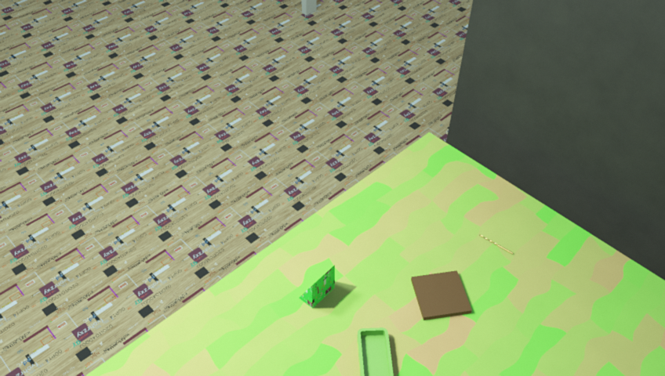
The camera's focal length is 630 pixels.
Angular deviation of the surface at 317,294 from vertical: 0°
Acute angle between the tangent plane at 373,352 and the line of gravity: 90°
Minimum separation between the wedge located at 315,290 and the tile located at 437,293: 12.0 centimeters
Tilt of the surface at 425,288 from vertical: 90°
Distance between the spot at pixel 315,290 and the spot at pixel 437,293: 18.7 centimeters
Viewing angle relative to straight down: 43°
